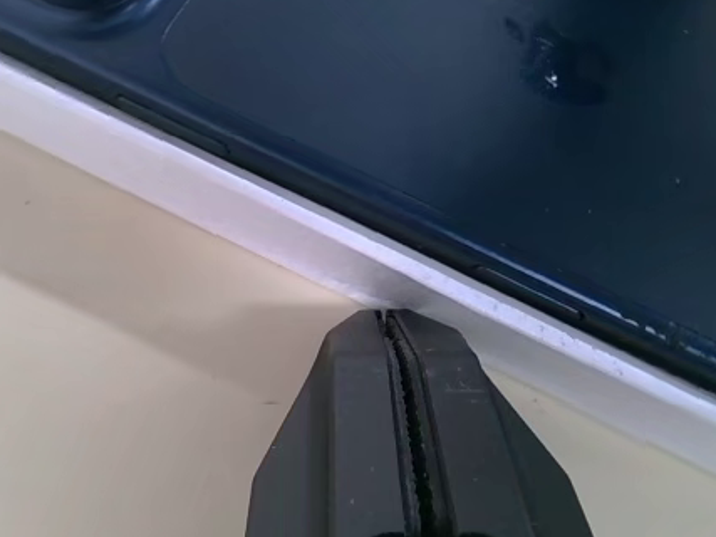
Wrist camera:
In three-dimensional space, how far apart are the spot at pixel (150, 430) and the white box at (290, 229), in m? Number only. 0.036
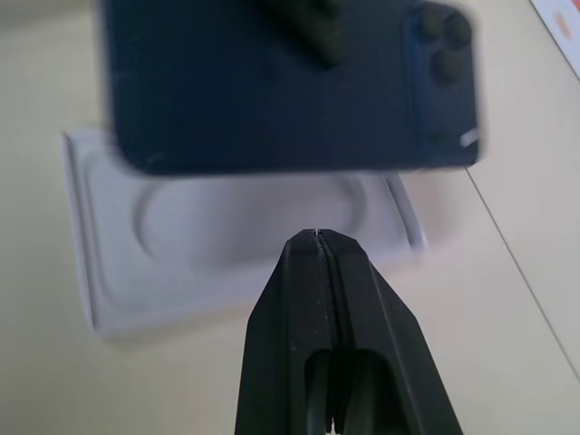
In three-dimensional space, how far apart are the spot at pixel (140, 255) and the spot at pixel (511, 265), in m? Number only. 0.242
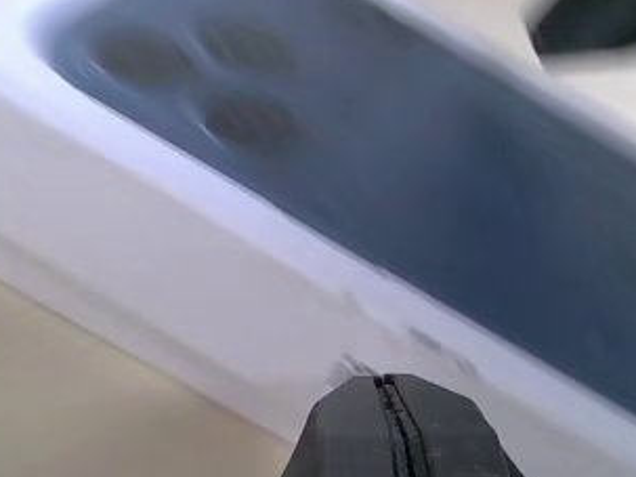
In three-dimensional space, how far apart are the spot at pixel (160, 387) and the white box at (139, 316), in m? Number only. 0.015
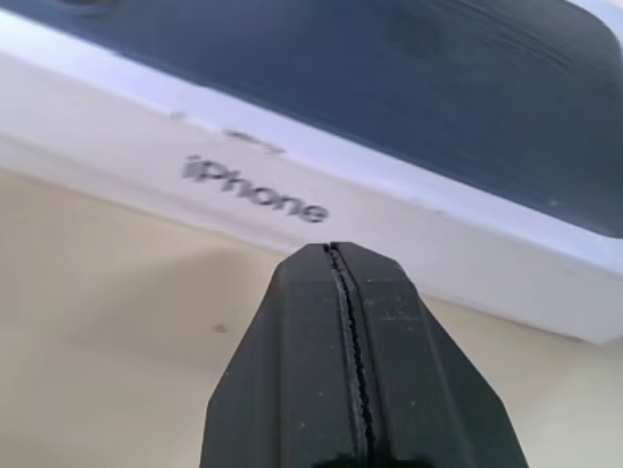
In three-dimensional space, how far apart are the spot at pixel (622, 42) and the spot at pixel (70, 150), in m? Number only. 0.138
